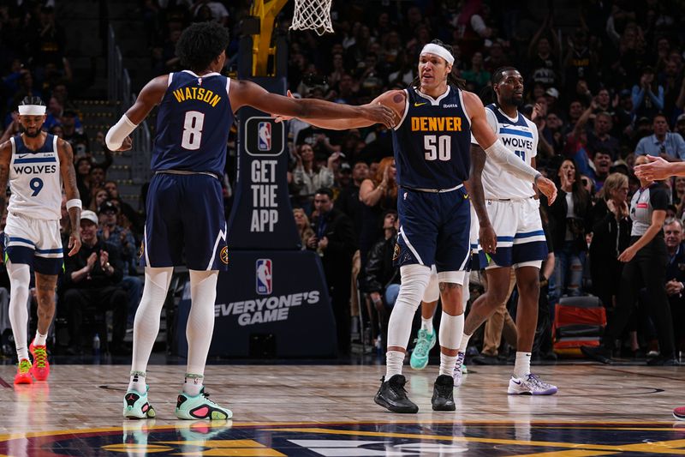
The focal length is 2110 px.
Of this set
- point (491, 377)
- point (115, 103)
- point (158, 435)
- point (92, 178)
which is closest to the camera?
point (158, 435)

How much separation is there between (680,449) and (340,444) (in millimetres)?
1697

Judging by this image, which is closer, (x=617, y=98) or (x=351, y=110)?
(x=351, y=110)

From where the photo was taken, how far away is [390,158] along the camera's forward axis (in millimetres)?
25169

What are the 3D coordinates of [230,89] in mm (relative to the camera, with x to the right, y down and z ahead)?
(-662, -822, 12486)

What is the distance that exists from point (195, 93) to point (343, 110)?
0.89m

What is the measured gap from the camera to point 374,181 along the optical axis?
26.1 meters

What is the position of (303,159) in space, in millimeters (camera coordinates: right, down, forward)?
(-517, -909, 27939)

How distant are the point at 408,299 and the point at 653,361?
31.7 ft

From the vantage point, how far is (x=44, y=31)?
1368 inches

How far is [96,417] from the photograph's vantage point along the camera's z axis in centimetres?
1239

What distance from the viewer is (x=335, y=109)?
12501mm

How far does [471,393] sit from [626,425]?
3638 millimetres

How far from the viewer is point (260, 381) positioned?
676 inches

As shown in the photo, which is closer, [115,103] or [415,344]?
[415,344]

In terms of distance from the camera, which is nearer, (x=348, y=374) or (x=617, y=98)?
(x=348, y=374)

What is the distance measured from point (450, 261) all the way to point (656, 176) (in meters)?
1.52

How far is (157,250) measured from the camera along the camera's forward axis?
1234 centimetres

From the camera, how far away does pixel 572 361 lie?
2293 centimetres

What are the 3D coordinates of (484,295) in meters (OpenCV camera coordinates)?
(1.12, 0.53, 16.66)

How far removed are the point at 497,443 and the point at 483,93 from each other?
8.25 metres

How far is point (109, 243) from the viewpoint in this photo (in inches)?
967

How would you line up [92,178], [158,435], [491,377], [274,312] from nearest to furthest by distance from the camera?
[158,435] < [491,377] < [274,312] < [92,178]
